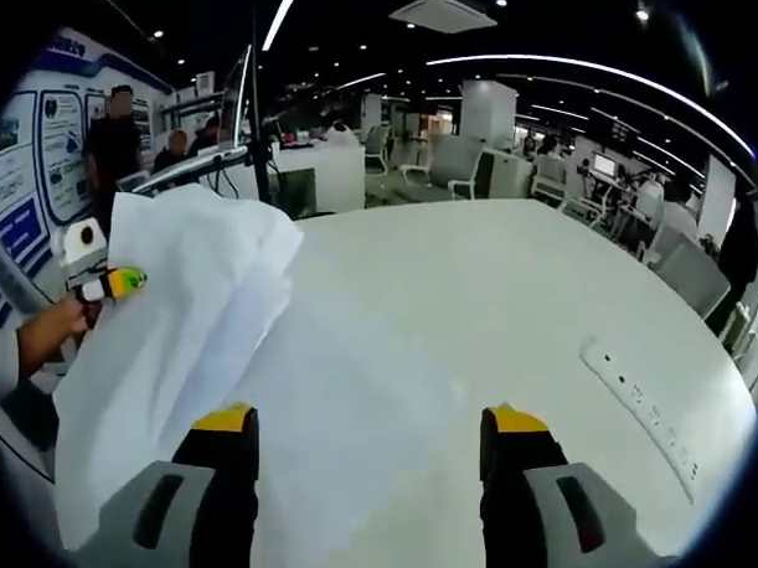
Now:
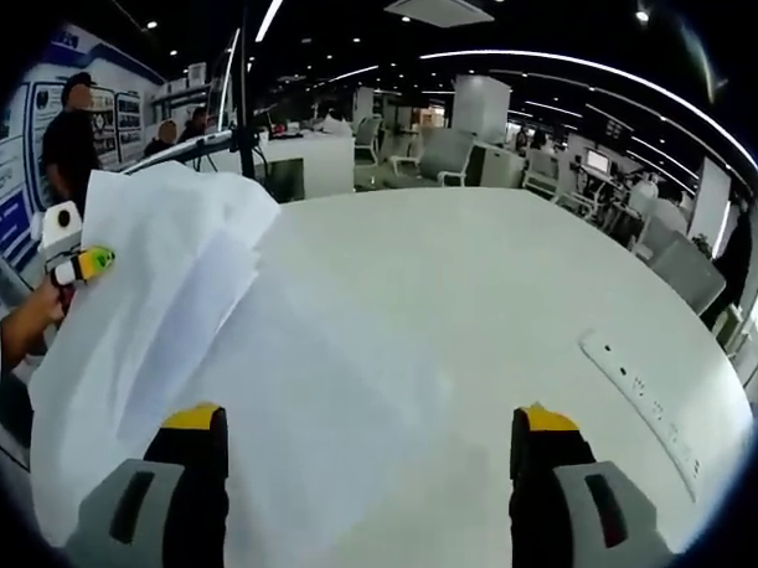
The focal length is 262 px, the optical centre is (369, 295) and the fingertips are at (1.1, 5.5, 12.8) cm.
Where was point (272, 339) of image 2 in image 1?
[304, 354]
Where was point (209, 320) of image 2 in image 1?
[247, 341]
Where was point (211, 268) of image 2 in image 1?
[247, 295]
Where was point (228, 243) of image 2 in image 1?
[263, 270]
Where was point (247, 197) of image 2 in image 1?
[273, 225]
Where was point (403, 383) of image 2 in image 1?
[418, 392]
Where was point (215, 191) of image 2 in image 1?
[241, 219]
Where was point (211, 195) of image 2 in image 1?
[238, 223]
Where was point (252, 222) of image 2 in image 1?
[280, 249]
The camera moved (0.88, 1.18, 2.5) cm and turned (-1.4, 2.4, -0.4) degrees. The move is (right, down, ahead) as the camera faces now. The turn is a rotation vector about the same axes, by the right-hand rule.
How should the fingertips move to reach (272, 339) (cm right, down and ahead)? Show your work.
Match in image 1: (304, 354)
Lens distortion: too large to triangulate
Depth: about 19.3 cm
Right of the camera: about -7.6 cm
Down from the camera: about 3.5 cm
Offset = (right, down, depth) - fingertips = (-7.6, 3.5, 19.3) - (1.1, 5.5, 12.8) = (-8.7, -2.0, 6.5) cm
Would closing now pinch that exact spot? no
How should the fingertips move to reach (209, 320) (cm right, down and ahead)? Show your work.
Match in image 1: (247, 341)
Lens distortion: too large to triangulate
Depth: about 15.8 cm
Right of the camera: about -11.2 cm
Down from the camera: about 1.8 cm
Offset = (right, down, depth) - fingertips = (-11.2, 1.8, 15.8) - (1.1, 5.5, 12.8) = (-12.3, -3.7, 3.0) cm
Would closing now pinch that exact spot? no
